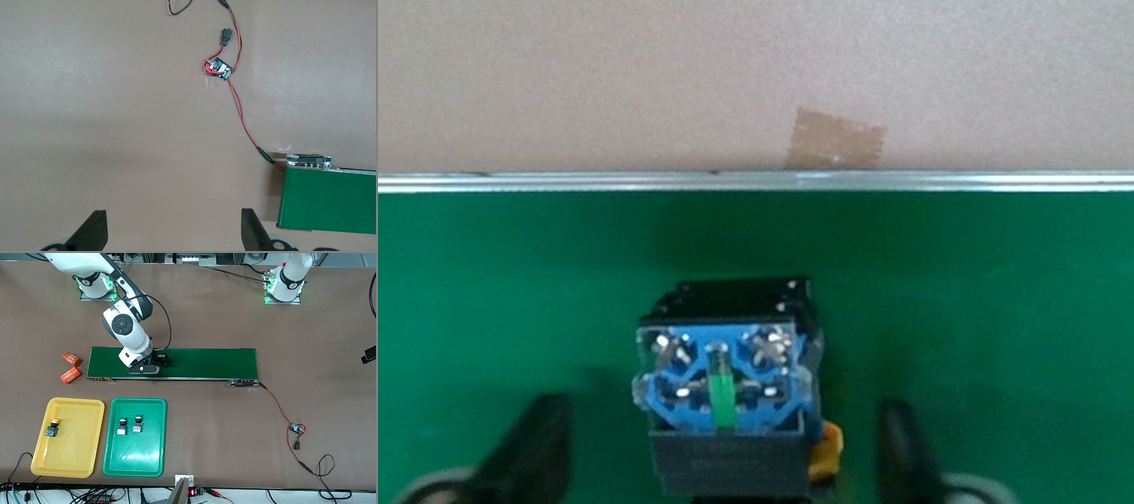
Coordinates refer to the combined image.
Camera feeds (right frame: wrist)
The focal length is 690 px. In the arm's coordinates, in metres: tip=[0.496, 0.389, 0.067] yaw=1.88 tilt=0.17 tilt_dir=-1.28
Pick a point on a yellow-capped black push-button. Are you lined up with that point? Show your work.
Yellow-capped black push-button: pixel (724, 417)
Spot straight below the gripper: (728, 429)
Gap right in the image ≈ 0.007 m
Gap up in the image ≈ 0.018 m
Image right, in the arm's axes = (cos(yaw), sin(yaw)) = (cos(1.88), sin(1.88)) = (-0.304, 0.953)
Image up, in the arm's axes = (-sin(yaw), cos(yaw)) = (-0.953, -0.304)
Move = gap right * image right + gap up * image up = 0.007 * (-0.304, 0.953) + 0.018 * (-0.953, -0.304) = (-0.019, 0.001) m
Target = tip + move = (0.496, 0.389) + (-0.019, 0.001) = (0.477, 0.390) m
Length of the move = sqrt((-0.019)^2 + 0.001^2) = 0.019 m
Lined up (within 0.02 m)? 0.019 < 0.02, so yes
